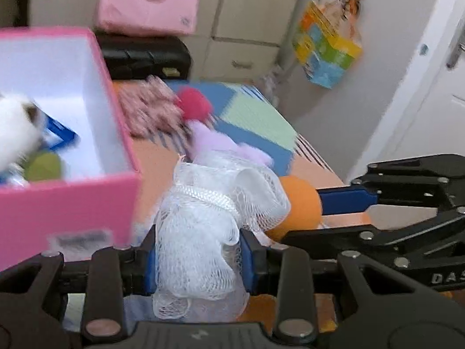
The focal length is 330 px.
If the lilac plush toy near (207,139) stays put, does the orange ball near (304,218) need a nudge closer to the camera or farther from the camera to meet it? Farther
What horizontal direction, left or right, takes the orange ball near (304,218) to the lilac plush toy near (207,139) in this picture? Left
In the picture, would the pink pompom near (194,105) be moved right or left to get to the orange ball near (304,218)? Right
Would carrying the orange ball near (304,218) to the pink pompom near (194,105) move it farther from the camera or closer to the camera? Farther
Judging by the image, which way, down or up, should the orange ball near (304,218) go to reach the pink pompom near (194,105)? Up
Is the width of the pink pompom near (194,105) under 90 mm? Yes
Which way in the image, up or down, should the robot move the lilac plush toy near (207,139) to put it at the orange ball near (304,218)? Down
